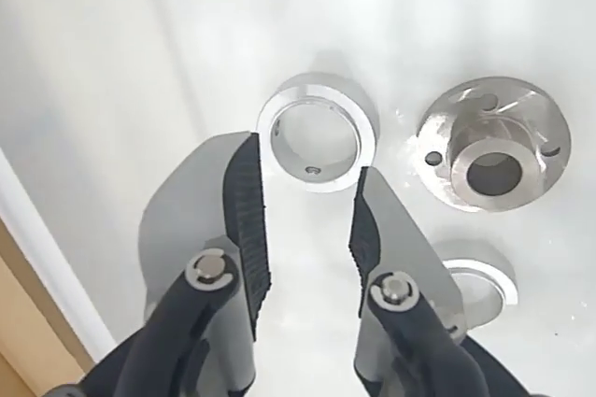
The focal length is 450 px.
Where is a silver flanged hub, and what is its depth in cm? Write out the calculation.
Position in the image: (494, 142)
Endpoints: (417, 141), (570, 147)
Span in the image = √((570 - 417)² + (147 - 141)²) = 153 px
Physical span ≈ 5.4 cm
Distance from the camera = focal length · physical span / span in the image = 450 · 5.4 / 153 = 15.9 cm
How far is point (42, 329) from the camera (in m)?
0.347
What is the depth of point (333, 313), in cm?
25.1
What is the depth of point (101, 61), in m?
0.200
